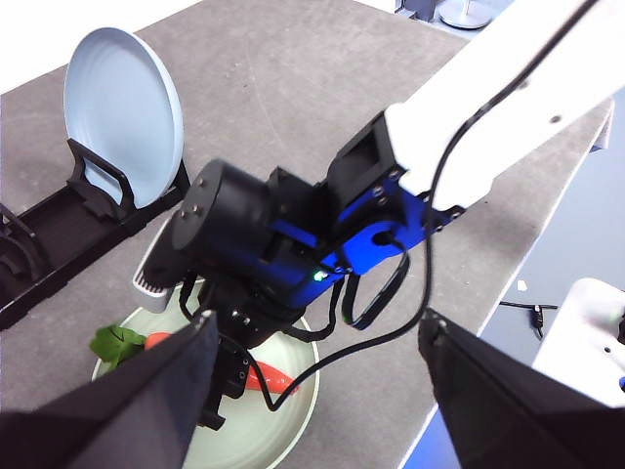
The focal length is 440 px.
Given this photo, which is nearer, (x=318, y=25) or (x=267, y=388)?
(x=267, y=388)

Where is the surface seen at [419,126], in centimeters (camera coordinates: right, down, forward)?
(4.9, -5.4, 22.0)

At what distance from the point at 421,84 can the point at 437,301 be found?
400 mm

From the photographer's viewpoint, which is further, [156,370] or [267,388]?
[267,388]

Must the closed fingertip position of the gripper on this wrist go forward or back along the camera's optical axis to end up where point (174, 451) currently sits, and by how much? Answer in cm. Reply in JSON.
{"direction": "back", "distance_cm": 3.1}

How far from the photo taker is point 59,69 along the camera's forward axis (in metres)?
0.74

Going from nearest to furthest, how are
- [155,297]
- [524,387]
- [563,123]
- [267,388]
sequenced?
[524,387] → [563,123] → [155,297] → [267,388]

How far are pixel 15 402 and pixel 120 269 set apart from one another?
0.531ft

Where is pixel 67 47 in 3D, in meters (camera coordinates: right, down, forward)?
(-0.427, -0.318, 0.754)

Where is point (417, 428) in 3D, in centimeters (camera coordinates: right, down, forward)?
(8.5, 16.9, 38.9)

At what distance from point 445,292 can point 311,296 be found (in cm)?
24.5

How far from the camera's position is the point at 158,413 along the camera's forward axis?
93 mm

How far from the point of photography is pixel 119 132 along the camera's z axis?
53.2cm

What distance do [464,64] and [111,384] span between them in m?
0.19

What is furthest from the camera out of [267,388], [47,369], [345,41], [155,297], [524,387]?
[345,41]

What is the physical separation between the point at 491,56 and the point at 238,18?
769 millimetres

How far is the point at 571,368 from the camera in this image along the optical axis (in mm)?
444

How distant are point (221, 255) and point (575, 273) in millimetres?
1348

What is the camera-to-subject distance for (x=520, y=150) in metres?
0.22

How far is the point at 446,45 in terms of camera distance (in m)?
0.79

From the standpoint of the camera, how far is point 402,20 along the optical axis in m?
0.85

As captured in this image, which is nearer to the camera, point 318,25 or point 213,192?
point 213,192

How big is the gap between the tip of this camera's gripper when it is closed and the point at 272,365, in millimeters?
305

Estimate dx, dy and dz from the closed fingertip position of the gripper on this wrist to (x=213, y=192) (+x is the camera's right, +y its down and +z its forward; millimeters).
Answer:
(-55, -49, 97)

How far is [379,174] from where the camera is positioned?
216mm

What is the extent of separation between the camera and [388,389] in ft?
1.35

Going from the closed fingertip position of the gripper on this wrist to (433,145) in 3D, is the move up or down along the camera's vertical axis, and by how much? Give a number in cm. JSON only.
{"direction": "up", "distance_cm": 7.1}
